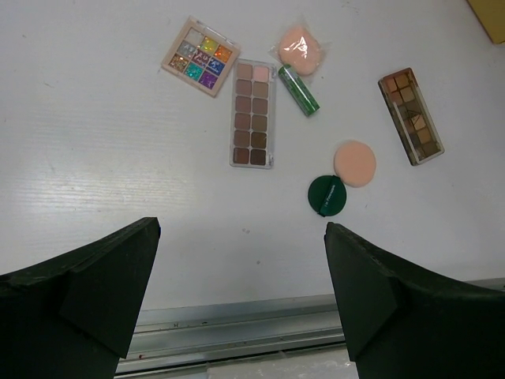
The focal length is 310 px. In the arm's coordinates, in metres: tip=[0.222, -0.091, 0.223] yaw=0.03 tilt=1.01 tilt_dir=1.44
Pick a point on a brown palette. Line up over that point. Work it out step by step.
Brown palette: pixel (251, 146)
Spot straight below the gripper: (200, 226)
Error right in the picture ≈ 0.057 m
Error up in the picture ≈ 0.095 m
Picture right, in the arm's axes = (cos(yaw), sin(yaw)) = (cos(0.03), sin(0.03)) = (1.000, 0.030)
Picture up, in the arm's axes = (-sin(yaw), cos(yaw)) = (-0.030, 1.000)
Move = error right × picture right + error up × picture up = 0.057 × (1.000, 0.030) + 0.095 × (-0.030, 1.000) = (0.054, 0.097) m
Target = tip + move = (0.222, -0.091) + (0.054, 0.097) = (0.276, 0.006) m
Distance to move = √(0.054² + 0.097²) = 0.111 m
Already lined up (within 0.02 m)? 0.111 ≥ 0.02, so no
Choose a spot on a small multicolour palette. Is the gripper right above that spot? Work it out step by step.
Small multicolour palette: pixel (202, 55)
Spot straight below the gripper: (200, 226)
Error right in the picture ≈ -0.005 m
Error up in the picture ≈ 0.199 m
Picture right, in the arm's axes = (cos(yaw), sin(yaw)) = (cos(0.03), sin(0.03)) = (1.000, 0.030)
Picture up, in the arm's axes = (-sin(yaw), cos(yaw)) = (-0.030, 1.000)
Move = error right × picture right + error up × picture up = -0.005 × (1.000, 0.030) + 0.199 × (-0.030, 1.000) = (-0.011, 0.199) m
Target = tip + move = (0.222, -0.091) + (-0.011, 0.199) = (0.211, 0.108) m
Distance to move = √((-0.011)² + 0.199²) = 0.199 m
Lined up (within 0.02 m)? 0.199 ≥ 0.02, so no
